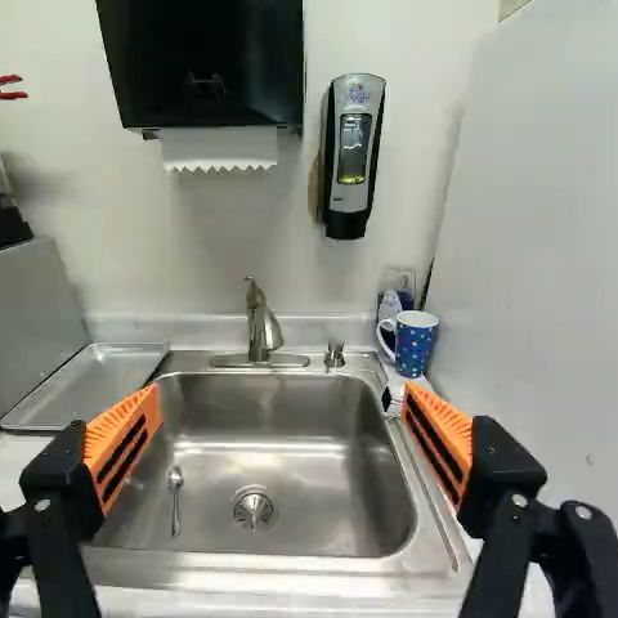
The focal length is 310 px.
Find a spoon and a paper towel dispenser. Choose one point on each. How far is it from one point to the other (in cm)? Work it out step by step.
Spoon: at (174, 500), depth ≈ 65.0 cm
Paper towel dispenser: at (204, 66), depth ≈ 40.2 cm
Gap in the image plane ≈ 73.2 cm
Depth gap = 65.0 - 40.2 = 24.8 cm
Total distance = √(gap in the image plane² + depth gap²) = √(73.2² + 24.8²) = 77.3 cm
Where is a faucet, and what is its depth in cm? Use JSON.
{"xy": [260, 323], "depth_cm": 55.0}
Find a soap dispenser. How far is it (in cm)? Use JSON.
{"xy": [353, 155], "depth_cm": 54.9}
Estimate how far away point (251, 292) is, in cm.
67.6
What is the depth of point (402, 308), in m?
0.708
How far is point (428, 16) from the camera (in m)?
0.515
